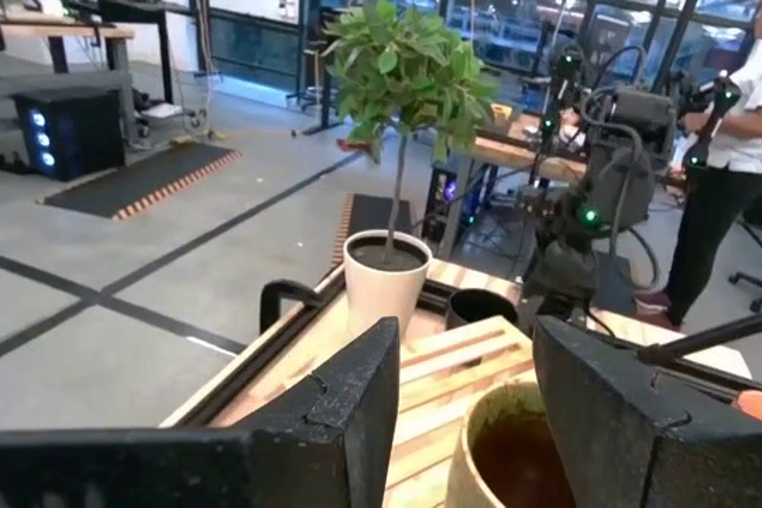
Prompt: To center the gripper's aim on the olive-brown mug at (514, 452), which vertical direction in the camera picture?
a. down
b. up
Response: a

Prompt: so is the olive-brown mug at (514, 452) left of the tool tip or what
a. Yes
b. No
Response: b

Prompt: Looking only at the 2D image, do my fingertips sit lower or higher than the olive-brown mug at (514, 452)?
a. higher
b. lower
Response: a

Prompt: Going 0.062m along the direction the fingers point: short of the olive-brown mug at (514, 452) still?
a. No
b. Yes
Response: b

